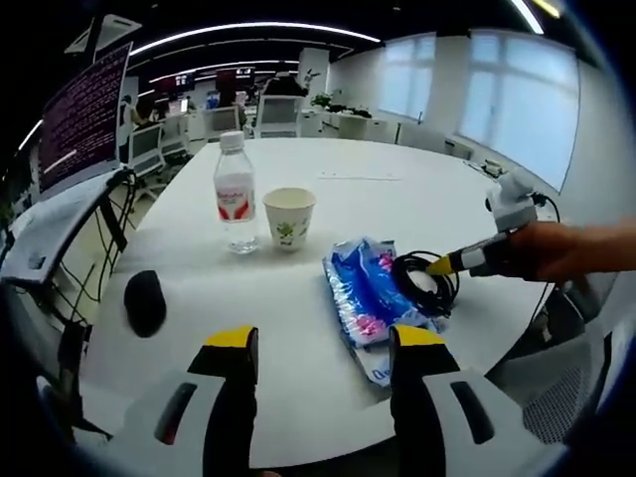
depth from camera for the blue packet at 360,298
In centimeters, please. 23.5cm
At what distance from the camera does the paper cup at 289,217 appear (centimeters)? 27.9cm
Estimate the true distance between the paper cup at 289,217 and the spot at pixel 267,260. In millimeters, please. 76mm
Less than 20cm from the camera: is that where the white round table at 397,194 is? No
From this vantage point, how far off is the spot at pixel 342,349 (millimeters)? 204mm
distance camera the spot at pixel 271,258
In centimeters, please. 30.6cm
